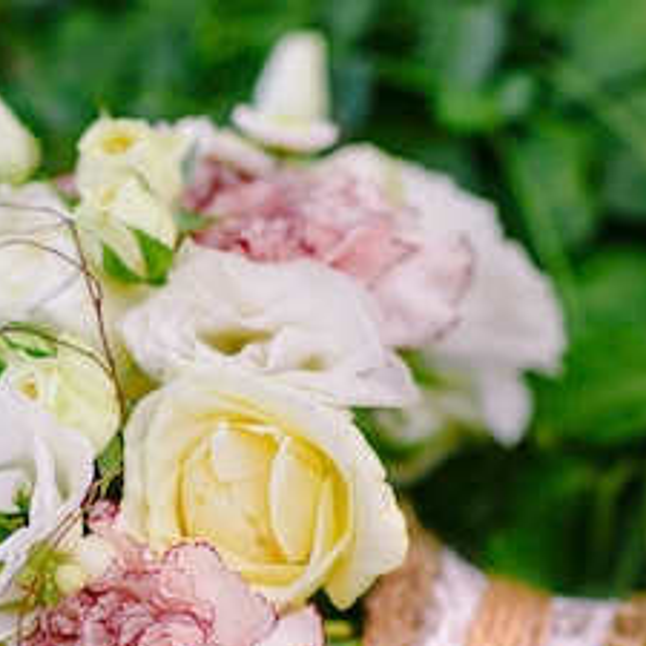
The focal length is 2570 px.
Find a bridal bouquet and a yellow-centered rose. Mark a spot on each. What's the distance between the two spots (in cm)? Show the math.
Bridal bouquet: pixel (124, 526), depth ≈ 54.1 cm
Yellow-centered rose: pixel (262, 486), depth ≈ 54.6 cm
Gap in the image plane ≈ 3.1 cm
Depth gap = 54.6 - 54.1 = 0.5 cm
Total distance = √(gap in the image plane² + depth gap²) = √(3.1² + 0.5²) = 3.1 cm
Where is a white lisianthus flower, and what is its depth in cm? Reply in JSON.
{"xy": [486, 317], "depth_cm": 65.2}
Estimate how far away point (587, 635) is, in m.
0.625
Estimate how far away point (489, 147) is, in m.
0.774
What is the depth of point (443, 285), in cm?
60.9
